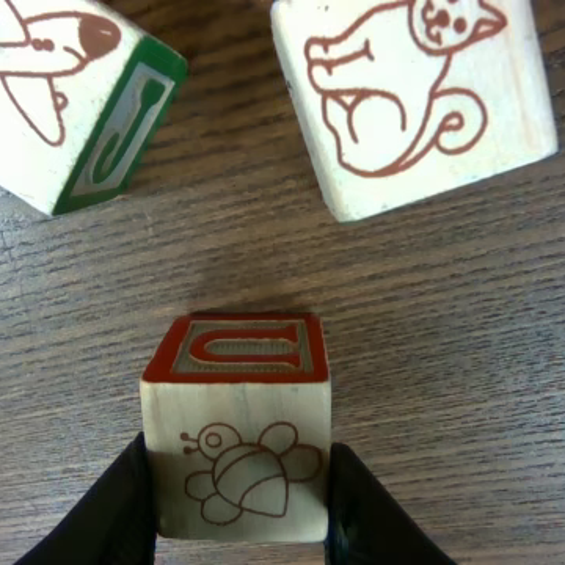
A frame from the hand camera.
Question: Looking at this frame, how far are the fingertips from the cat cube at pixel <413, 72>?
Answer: 7.2cm

